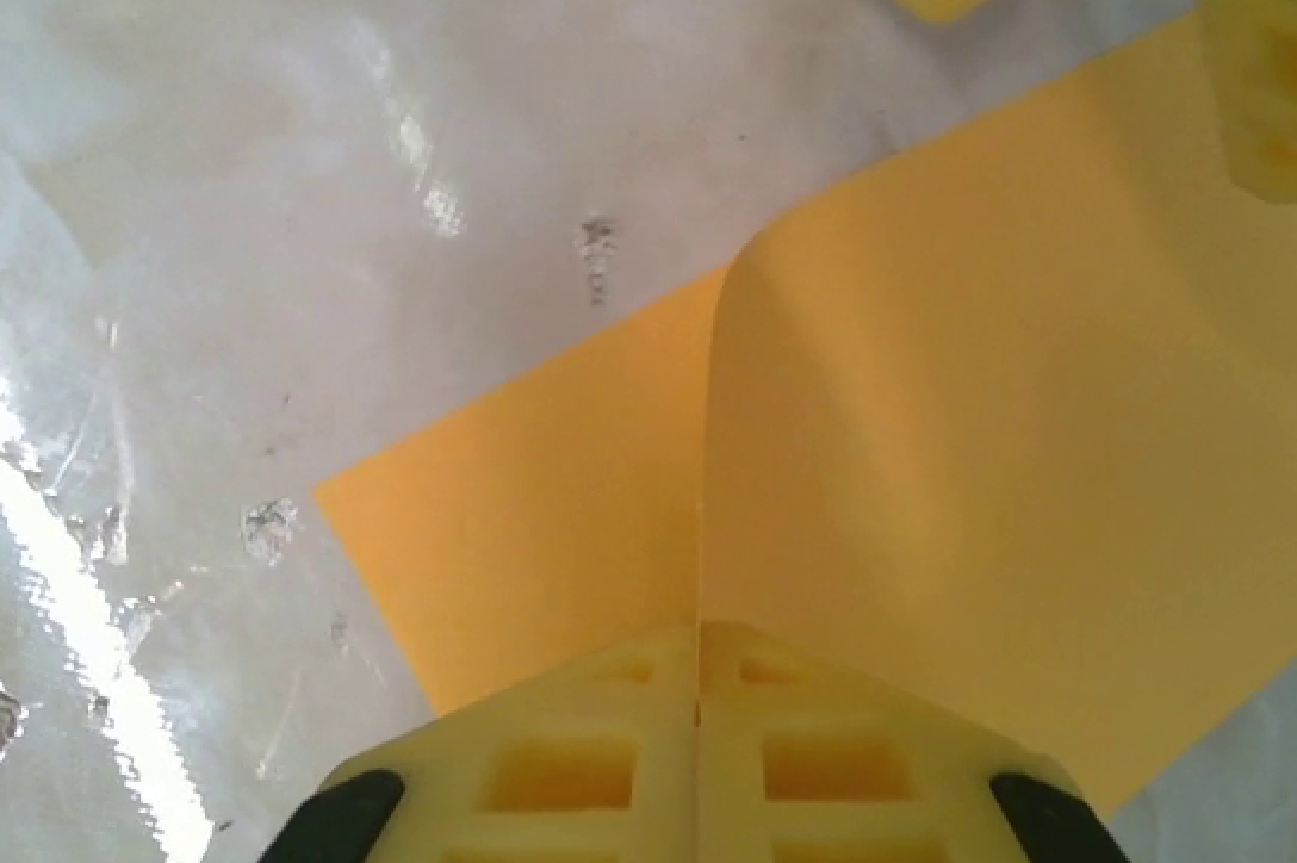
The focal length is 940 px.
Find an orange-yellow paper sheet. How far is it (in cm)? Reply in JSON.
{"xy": [1081, 425], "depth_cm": 13.5}
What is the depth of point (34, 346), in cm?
11.1
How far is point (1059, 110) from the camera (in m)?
0.135
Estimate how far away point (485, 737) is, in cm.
6.9
